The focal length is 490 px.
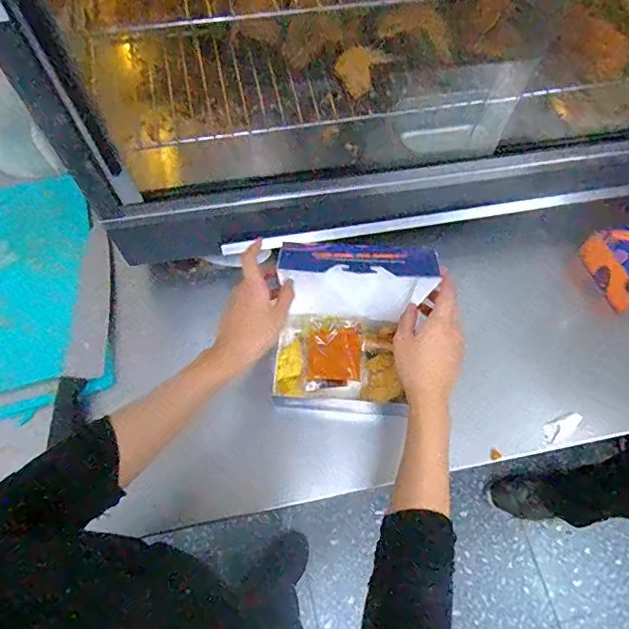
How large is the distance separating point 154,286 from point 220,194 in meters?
0.196

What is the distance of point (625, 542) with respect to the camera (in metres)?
1.253

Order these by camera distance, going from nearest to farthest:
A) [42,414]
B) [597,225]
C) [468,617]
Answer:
[42,414] < [597,225] < [468,617]

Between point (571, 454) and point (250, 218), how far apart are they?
3.594ft

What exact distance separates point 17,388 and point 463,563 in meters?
1.160

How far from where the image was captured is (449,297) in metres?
0.516

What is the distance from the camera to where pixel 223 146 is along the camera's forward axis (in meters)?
0.725

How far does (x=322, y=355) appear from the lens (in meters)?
0.607

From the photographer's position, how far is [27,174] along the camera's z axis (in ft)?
2.579

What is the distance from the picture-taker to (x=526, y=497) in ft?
4.297

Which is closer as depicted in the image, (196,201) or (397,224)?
(196,201)

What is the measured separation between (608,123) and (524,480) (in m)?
0.969

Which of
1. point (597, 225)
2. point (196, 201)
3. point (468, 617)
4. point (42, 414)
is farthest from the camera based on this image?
point (468, 617)

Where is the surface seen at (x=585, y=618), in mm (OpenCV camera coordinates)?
(664, 744, 1209)

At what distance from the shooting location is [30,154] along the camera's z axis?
2.519ft

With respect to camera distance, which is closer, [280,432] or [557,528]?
[280,432]

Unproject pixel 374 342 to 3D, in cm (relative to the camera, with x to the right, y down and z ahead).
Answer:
(7.4, 3.5, 61.0)

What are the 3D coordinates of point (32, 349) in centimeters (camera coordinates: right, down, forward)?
(-36.7, 4.6, 64.2)

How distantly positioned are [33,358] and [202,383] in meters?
0.296

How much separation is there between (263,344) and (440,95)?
1.322 ft

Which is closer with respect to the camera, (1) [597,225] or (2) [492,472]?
(1) [597,225]

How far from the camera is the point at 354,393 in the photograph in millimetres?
611

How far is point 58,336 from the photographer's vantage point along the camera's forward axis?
649 mm
